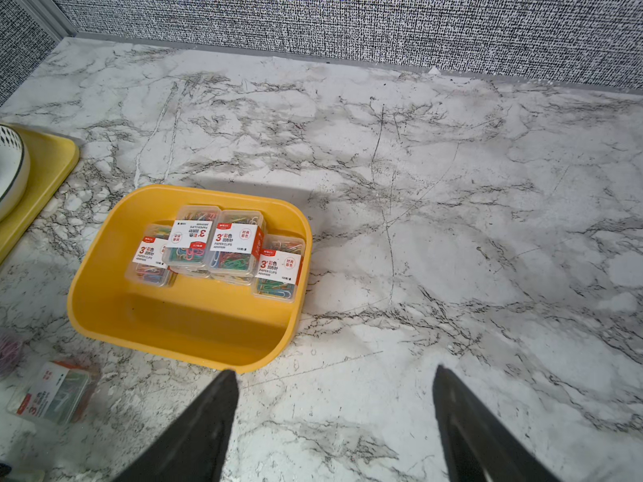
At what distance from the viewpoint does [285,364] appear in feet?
0.991

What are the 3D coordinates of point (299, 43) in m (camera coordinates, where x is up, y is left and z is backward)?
(0.332, 0.038, -0.480)

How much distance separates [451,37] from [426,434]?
51.3 centimetres

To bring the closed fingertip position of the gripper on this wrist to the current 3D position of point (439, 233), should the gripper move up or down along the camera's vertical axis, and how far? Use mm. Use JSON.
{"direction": "up", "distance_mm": 58}

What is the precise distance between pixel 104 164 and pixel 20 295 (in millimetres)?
202

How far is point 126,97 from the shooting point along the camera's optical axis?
0.508 meters

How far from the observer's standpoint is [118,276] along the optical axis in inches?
13.15

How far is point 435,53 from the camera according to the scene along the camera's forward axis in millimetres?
437

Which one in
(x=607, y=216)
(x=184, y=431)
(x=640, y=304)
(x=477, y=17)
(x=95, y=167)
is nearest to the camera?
(x=184, y=431)

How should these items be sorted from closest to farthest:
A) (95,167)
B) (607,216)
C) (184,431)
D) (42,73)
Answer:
(184,431) < (607,216) < (95,167) < (42,73)

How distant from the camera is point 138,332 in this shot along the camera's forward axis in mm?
322

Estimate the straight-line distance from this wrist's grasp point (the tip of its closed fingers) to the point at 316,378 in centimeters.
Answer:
21.5

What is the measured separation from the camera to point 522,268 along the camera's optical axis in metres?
0.302

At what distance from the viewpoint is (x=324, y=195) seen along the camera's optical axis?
1.231 feet

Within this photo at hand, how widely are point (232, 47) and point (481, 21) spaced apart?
1.430 feet

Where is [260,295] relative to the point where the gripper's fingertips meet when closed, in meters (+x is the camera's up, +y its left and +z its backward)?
(-0.009, 0.074, -0.214)

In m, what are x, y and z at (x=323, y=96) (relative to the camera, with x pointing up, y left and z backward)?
(0.226, -0.004, -0.445)

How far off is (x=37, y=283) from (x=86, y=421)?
194mm

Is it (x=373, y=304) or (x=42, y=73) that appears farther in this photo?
(x=42, y=73)

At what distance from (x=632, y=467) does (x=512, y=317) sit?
139 mm

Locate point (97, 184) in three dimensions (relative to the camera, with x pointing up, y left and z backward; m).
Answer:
(0.082, 0.347, -0.436)

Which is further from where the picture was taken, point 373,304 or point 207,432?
point 373,304

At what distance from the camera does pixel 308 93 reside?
451 millimetres

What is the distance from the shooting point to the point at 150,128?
1.539ft

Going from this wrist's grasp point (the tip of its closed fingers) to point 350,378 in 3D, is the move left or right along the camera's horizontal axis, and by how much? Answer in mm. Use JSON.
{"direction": "right", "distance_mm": 25}

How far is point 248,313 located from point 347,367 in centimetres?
12.7

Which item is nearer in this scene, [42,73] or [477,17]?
[477,17]
